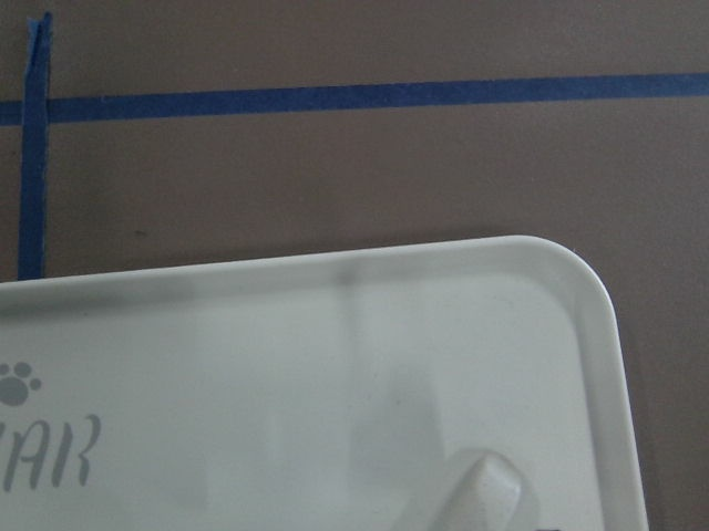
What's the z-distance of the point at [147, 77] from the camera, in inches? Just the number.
7.9

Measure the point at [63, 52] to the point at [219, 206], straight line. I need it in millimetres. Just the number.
88

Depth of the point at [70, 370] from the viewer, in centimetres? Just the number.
18.3

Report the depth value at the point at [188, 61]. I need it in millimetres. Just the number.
202

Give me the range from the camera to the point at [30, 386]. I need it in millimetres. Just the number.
182

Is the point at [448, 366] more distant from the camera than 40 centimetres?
No.

